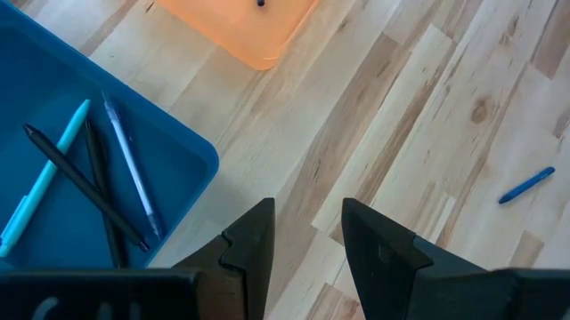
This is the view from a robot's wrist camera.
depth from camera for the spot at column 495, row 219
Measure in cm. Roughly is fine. About 33 cm.
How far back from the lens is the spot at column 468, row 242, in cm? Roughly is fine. The spot at column 468, row 242 sits about 32 cm away.
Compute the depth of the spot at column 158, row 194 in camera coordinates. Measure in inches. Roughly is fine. It's about 11 in away.
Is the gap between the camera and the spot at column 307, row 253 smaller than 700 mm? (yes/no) yes
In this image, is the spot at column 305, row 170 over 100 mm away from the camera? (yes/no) yes
